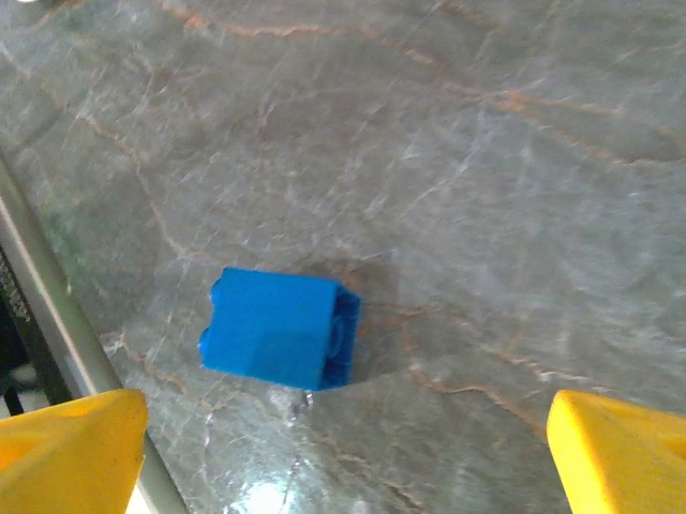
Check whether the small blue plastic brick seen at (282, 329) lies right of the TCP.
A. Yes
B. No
B
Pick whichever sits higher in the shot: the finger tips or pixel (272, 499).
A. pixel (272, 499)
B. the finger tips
B
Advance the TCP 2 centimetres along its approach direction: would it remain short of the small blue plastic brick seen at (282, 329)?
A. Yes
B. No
A
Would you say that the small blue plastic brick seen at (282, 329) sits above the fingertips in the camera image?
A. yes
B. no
A
